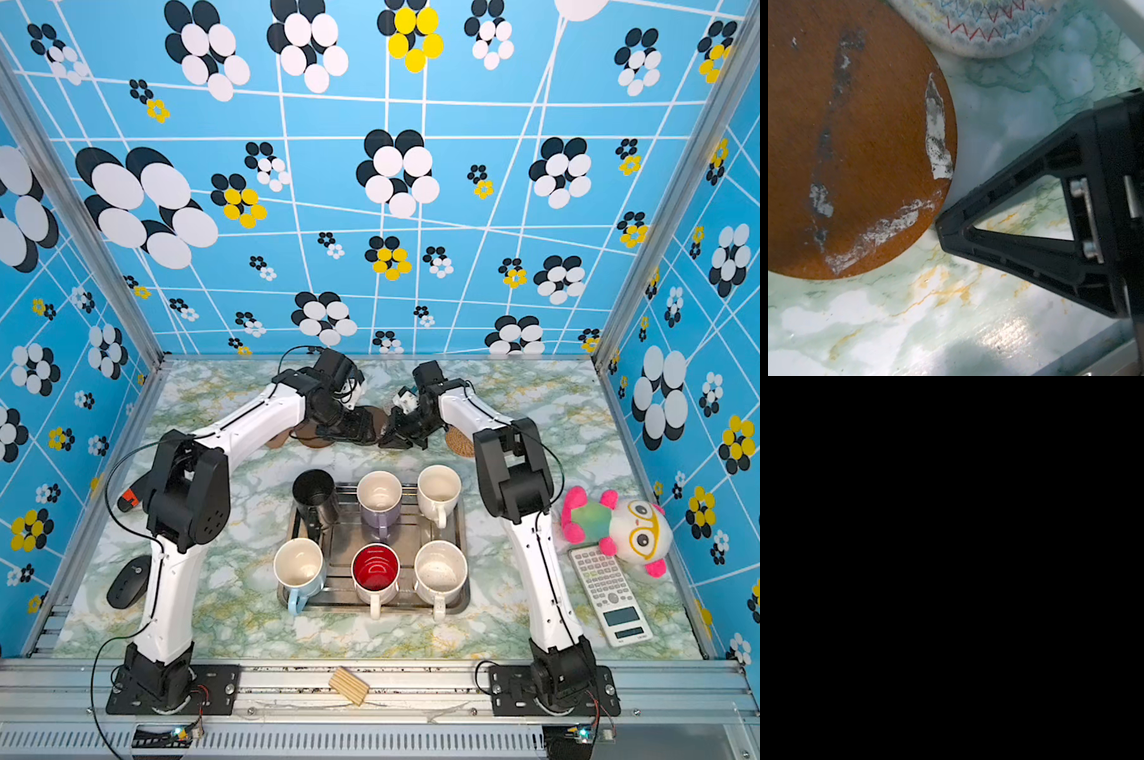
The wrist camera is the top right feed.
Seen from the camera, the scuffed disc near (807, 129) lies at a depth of 5.0 in.
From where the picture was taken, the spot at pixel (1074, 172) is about 4.1 in away.
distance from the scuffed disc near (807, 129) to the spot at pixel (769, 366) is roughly 3.8 in
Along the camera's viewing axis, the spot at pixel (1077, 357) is 7.8 in out.
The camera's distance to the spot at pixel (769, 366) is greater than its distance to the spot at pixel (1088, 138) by 1.5 in.
